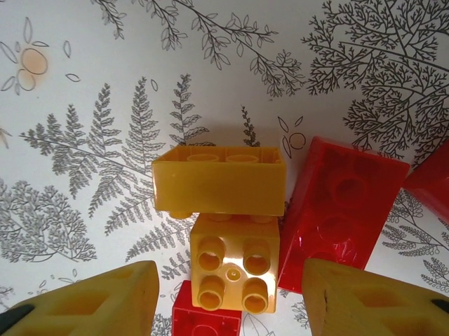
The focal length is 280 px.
[request] I need the orange-yellow plastic brick at pixel (234, 251) at the red rectangular plastic brick at pixel (348, 185). Do I move it left or right in the picture?
[reply] right
[request] Advancing 0.9cm: do the gripper fingertips stop short of the red rectangular plastic brick at pixel (348, 185)? True or false?
[reply] true
[request] If someone slid the red rectangular plastic brick at pixel (348, 185) over to the orange-yellow plastic brick at pixel (234, 251), would it travel up or down in the frame?
[reply] down
